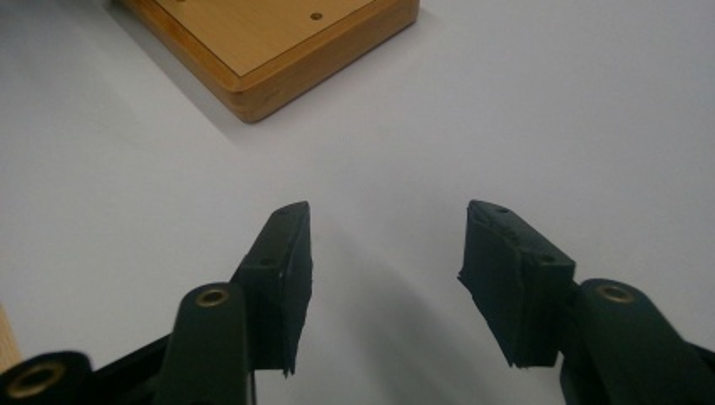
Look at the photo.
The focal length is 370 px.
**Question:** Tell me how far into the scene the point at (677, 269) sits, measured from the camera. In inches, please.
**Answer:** Its depth is about 5.3 inches.

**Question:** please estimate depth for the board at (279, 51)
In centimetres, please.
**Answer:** Looks like 17.2 centimetres.

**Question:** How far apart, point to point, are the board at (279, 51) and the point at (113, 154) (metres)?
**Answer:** Roughly 0.092 metres.

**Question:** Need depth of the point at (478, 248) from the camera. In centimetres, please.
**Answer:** Its depth is about 9.0 centimetres.

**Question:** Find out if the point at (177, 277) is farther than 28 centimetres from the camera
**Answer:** no

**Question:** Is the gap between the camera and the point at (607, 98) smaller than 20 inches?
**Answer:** yes

